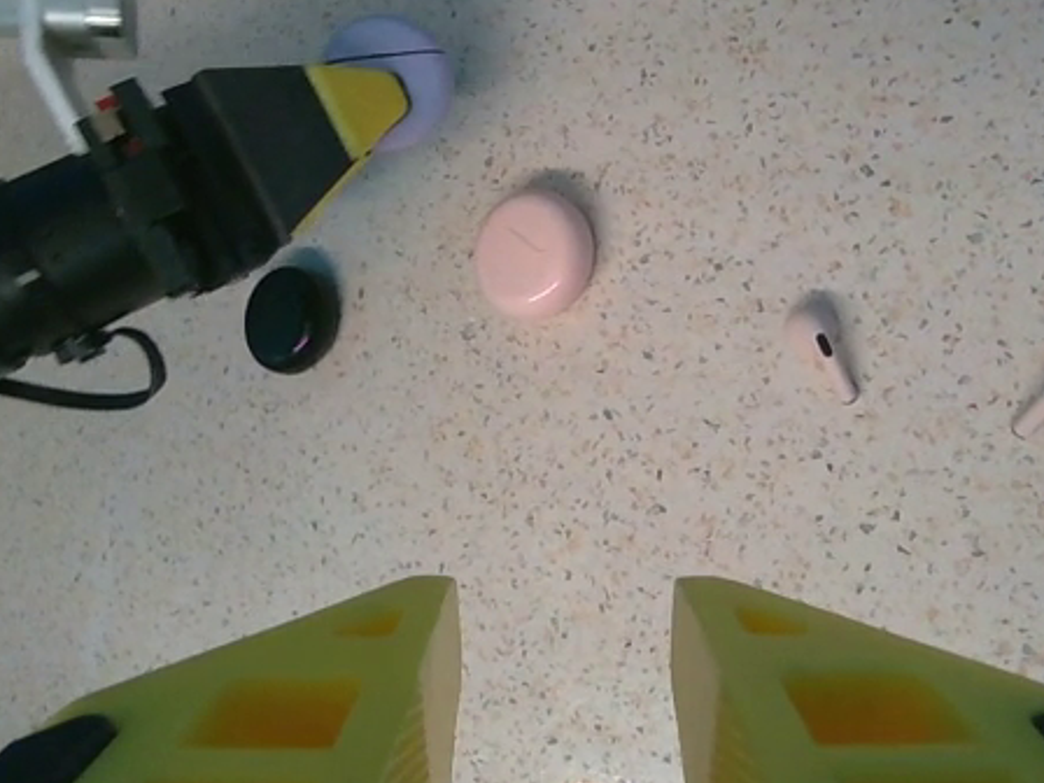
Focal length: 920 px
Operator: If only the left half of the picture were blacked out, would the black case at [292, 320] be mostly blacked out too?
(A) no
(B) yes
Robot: B
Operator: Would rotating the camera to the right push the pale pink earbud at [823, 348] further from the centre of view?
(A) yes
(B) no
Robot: B
